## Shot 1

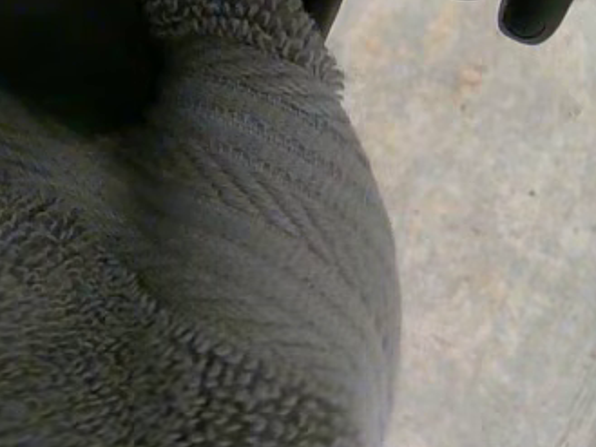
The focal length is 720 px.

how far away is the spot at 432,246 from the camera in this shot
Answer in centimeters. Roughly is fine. 78 centimeters
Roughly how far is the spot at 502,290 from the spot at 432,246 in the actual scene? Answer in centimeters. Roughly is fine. 9 centimeters
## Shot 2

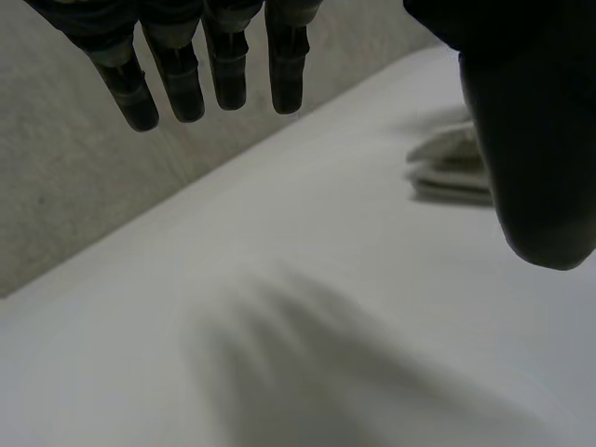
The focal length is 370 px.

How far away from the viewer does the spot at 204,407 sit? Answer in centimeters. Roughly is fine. 21 centimeters
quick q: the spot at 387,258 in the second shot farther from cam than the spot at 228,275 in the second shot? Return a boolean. False
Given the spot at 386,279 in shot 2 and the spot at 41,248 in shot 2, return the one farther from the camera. The spot at 41,248 in shot 2
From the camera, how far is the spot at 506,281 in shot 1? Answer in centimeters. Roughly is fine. 73 centimeters
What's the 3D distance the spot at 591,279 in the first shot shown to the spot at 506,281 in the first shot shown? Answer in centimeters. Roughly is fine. 8 centimeters
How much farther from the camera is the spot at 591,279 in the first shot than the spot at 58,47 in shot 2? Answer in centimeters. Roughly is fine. 13 centimeters
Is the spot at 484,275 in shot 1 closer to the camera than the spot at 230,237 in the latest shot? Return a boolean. False
